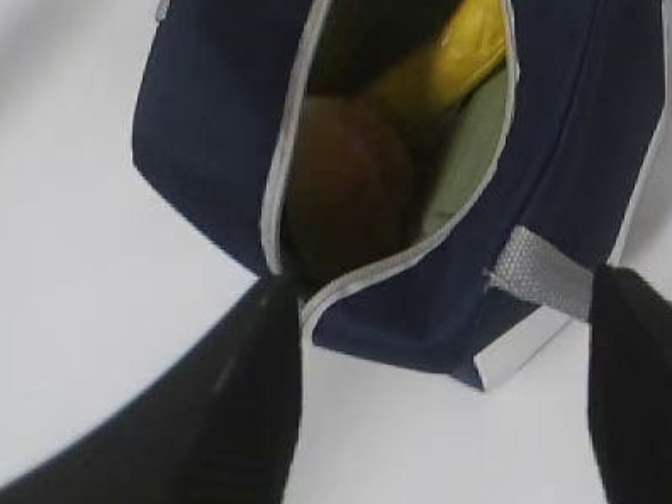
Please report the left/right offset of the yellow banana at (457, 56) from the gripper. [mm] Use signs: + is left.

-14

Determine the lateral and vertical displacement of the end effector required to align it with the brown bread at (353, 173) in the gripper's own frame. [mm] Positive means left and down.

39, 104

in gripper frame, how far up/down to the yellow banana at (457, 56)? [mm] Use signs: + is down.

60

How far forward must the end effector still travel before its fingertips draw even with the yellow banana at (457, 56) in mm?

313

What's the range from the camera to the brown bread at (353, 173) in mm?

406

